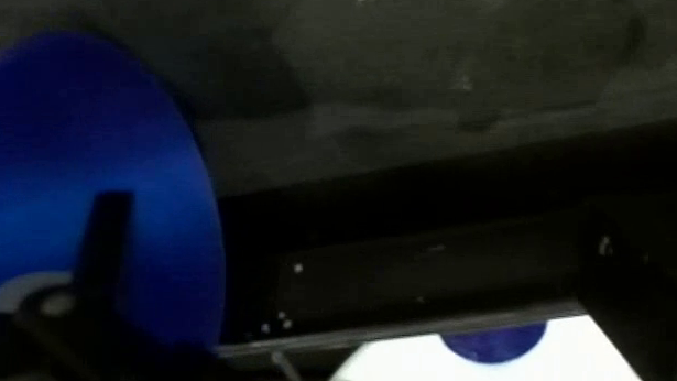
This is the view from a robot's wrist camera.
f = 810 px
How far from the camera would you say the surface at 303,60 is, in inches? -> 7.0
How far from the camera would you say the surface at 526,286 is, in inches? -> 7.3
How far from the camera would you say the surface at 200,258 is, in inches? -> 7.2
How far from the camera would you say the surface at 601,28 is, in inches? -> 7.0
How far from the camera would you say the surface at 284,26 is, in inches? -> 6.6
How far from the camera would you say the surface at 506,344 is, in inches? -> 8.1
